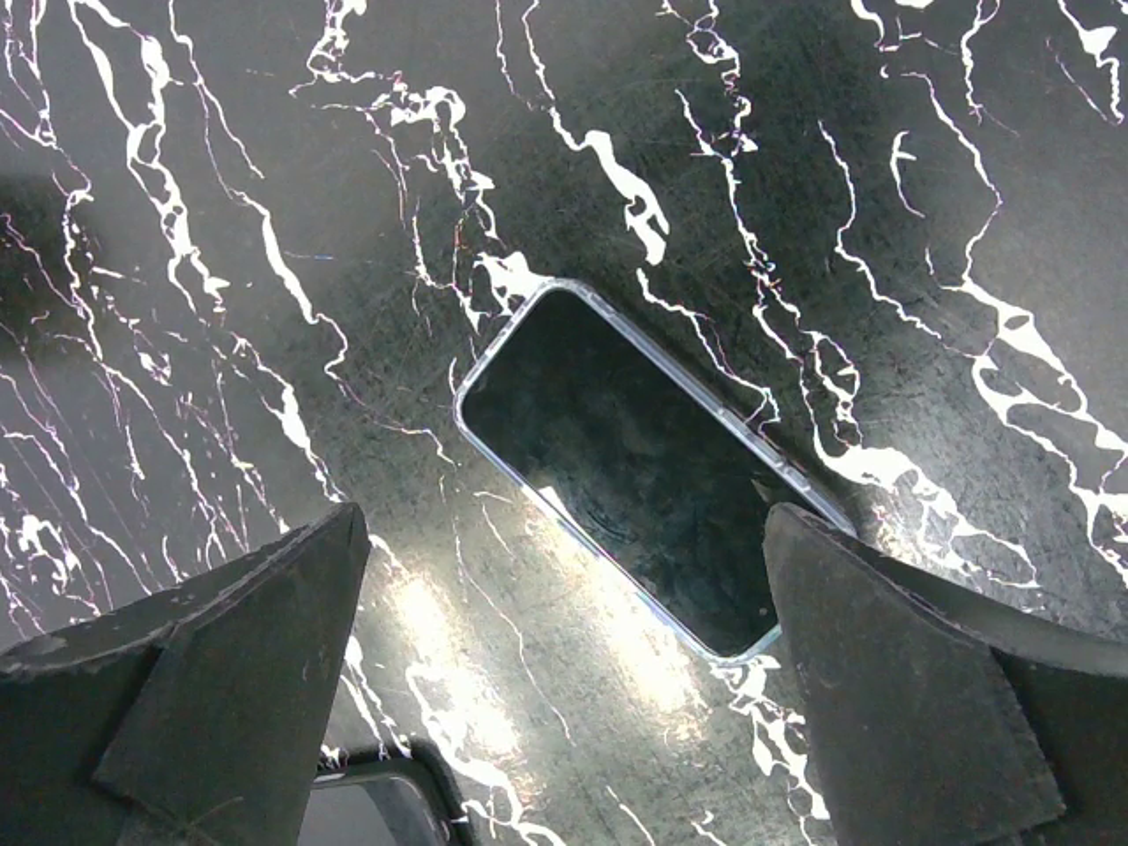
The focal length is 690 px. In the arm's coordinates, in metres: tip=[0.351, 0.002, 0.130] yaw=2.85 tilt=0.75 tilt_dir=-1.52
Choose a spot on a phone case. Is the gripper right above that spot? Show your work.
Phone case: at (742, 432)
Where the gripper would land: (658, 434)
Offset right in the image ≈ 0.030 m
Offset up in the image ≈ 0.002 m
Image right, in the arm's axes = (cos(yaw), sin(yaw)) = (cos(2.85), sin(2.85)) = (-0.958, 0.287)
Image up, in the arm's axes = (-sin(yaw), cos(yaw)) = (-0.287, -0.958)
Move = offset right · image right + offset up · image up = 0.030 · (-0.958, 0.287) + 0.002 · (-0.287, -0.958) = (-0.029, 0.007) m
New position = tip + move = (0.351, 0.002) + (-0.029, 0.007) = (0.322, 0.009) m
Length of the move = √((-0.029)² + 0.007²) = 0.030 m
Lined up (within 0.02 m)? 0.030 ≥ 0.02, so no
